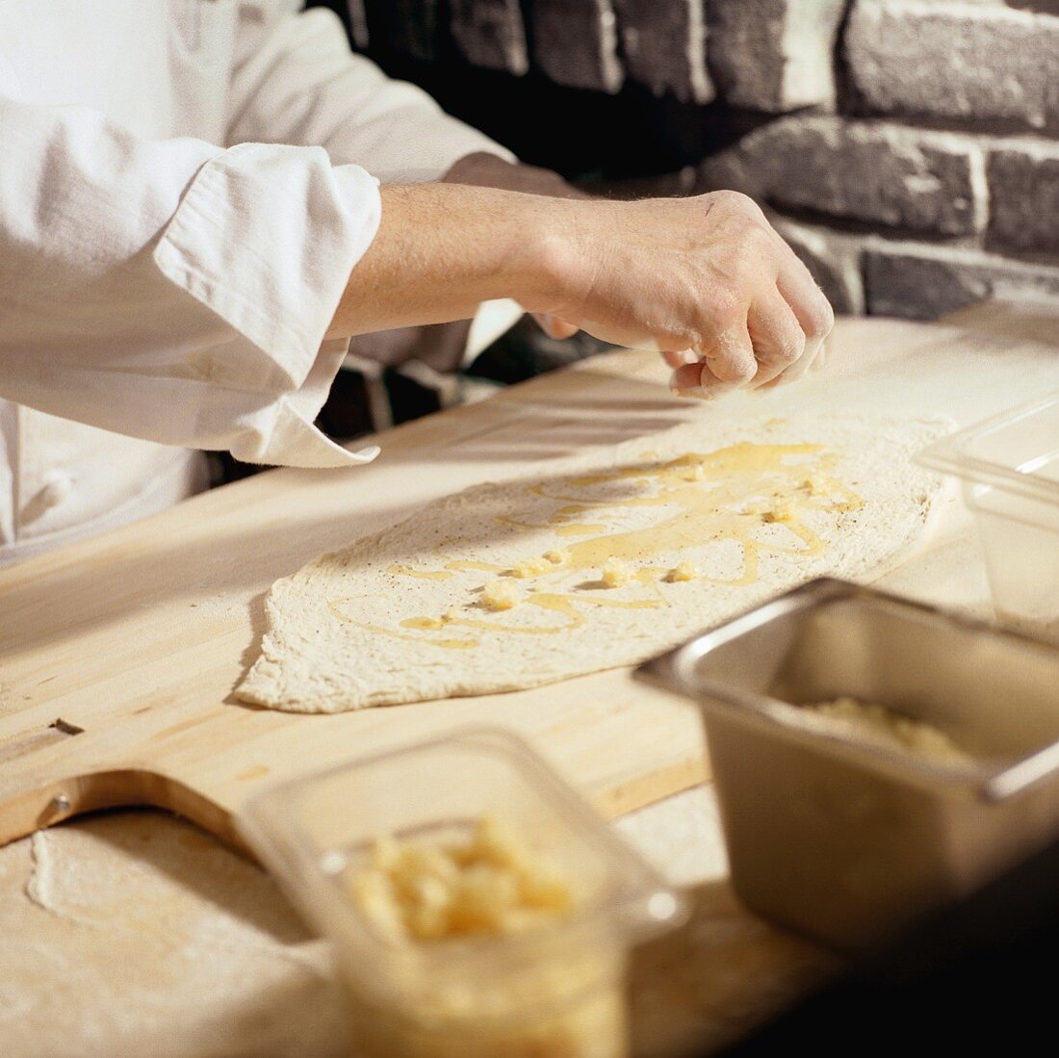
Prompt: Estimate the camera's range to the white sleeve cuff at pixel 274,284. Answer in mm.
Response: 985

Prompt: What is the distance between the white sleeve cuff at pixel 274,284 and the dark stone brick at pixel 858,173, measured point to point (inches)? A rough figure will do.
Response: 26

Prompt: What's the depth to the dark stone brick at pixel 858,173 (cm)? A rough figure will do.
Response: 150

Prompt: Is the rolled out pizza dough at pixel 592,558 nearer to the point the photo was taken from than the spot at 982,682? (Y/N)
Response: N.

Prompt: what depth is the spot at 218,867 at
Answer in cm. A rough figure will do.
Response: 89

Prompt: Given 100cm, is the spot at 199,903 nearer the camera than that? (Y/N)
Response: Y.

